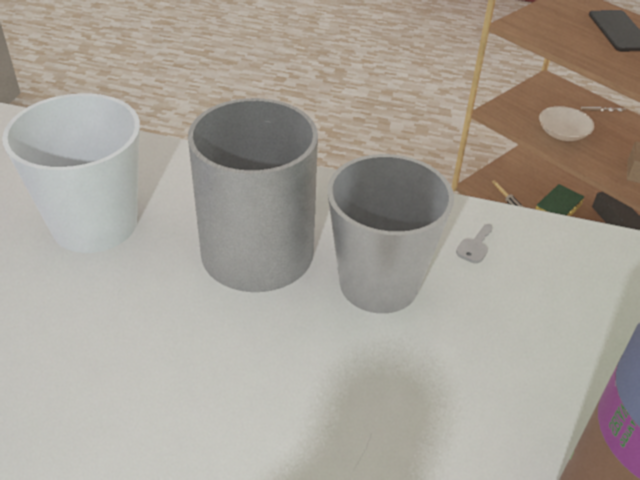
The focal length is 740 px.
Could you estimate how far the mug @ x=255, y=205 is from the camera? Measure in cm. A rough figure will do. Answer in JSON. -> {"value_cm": 43}
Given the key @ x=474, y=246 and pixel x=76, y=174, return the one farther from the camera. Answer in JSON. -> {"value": "key @ x=474, y=246"}
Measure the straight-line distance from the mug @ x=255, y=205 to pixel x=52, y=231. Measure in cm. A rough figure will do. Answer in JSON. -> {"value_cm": 16}
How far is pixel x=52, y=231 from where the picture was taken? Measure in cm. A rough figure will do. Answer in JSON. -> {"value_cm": 50}
